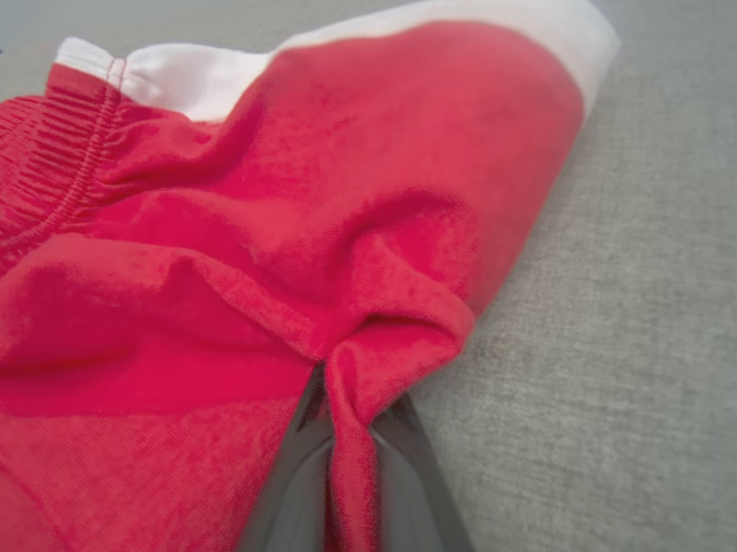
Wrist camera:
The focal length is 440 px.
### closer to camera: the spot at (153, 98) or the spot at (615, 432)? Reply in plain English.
Between the spot at (153, 98) and the spot at (615, 432), the one more in the foreground is the spot at (615, 432).

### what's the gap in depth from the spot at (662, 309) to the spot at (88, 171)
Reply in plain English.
The distance from the camera to the spot at (88, 171) minus the distance to the spot at (662, 309) comes out to 6.3 cm.

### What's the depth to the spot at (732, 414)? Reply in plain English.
Measured from the camera, the spot at (732, 414) is 6.4 cm away.

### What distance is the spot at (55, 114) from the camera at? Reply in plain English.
Relative to the camera, the spot at (55, 114) sits at a depth of 14.3 cm.

